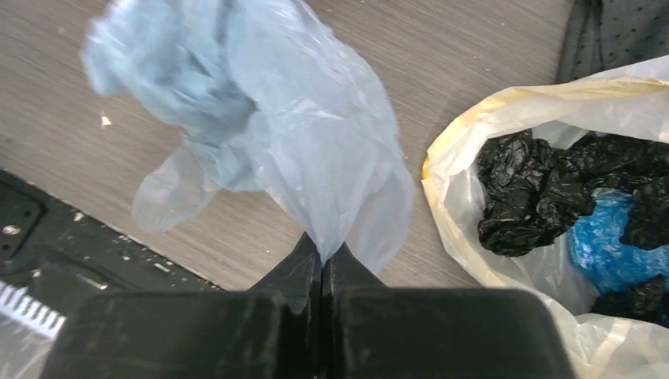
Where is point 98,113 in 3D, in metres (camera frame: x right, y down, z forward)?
(-0.266, -0.092, 0.388)

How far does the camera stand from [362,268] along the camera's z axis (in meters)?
0.096

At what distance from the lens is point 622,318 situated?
0.891 ft

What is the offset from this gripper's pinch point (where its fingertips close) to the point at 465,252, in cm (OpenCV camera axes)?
(14.1, 4.2, 19.8)

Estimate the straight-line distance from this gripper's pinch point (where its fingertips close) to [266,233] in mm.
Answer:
245

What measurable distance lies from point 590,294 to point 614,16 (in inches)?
12.46

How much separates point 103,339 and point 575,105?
35.4 cm

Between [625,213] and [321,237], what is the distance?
359 millimetres

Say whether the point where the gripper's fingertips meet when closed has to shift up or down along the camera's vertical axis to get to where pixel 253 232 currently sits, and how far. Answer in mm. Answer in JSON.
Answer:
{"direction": "down", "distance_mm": 25}

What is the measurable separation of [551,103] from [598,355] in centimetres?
21.2

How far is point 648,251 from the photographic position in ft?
1.058

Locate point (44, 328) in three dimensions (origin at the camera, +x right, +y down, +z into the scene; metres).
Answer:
(-0.305, 0.143, 0.360)

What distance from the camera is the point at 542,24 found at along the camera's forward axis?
0.421 m

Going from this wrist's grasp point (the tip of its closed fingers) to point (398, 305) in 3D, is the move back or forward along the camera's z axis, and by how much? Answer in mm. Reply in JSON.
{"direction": "back", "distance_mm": 116}

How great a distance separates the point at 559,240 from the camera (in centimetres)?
38.5

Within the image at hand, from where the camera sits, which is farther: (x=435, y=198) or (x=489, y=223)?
(x=435, y=198)

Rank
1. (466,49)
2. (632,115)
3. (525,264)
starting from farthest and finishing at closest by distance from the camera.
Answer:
(466,49) → (525,264) → (632,115)

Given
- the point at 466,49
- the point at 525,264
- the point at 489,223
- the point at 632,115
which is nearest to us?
the point at 632,115

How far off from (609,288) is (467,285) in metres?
0.143

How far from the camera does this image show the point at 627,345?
26.4cm

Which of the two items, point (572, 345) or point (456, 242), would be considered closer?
point (572, 345)

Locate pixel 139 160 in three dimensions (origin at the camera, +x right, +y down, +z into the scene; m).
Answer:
(-0.217, -0.037, 0.384)

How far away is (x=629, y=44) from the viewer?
0.402m

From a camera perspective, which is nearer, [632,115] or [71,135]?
[632,115]

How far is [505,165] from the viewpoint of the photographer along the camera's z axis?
0.359 meters

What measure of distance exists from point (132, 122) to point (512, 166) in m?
0.422

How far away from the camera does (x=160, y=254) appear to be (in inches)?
14.84
